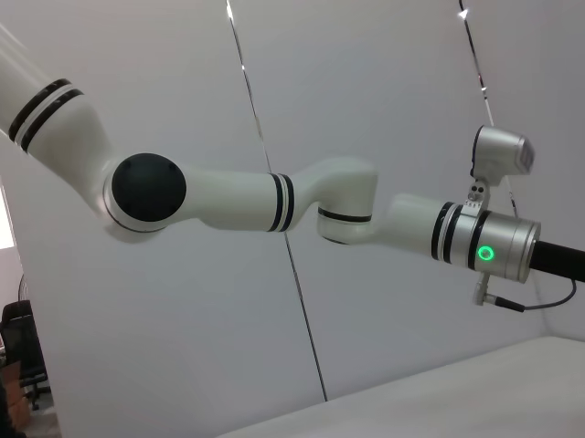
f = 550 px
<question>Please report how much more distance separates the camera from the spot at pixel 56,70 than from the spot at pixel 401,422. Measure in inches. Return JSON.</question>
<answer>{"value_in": 5.4}</answer>
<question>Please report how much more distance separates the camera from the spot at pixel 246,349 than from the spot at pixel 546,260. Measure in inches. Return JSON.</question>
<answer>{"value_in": 14.6}</answer>
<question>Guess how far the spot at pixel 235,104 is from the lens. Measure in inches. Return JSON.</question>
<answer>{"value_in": 35.7}</answer>
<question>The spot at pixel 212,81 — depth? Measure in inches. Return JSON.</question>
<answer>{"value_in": 35.5}</answer>
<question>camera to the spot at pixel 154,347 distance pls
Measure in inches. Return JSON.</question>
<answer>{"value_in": 34.1}</answer>
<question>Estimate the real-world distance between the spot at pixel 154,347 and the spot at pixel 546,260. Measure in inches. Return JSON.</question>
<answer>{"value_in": 23.3}</answer>
